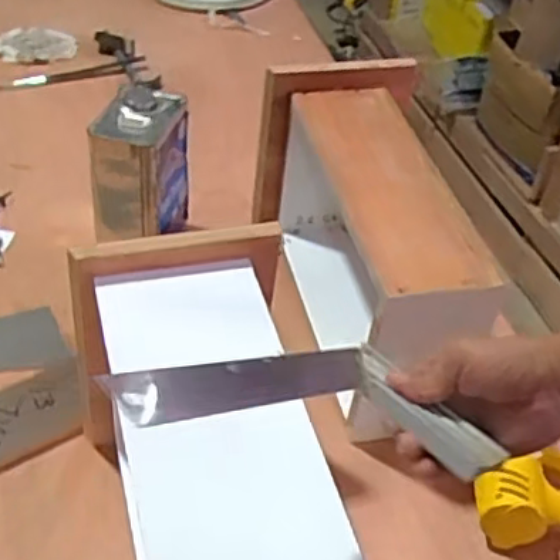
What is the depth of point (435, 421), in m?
0.559
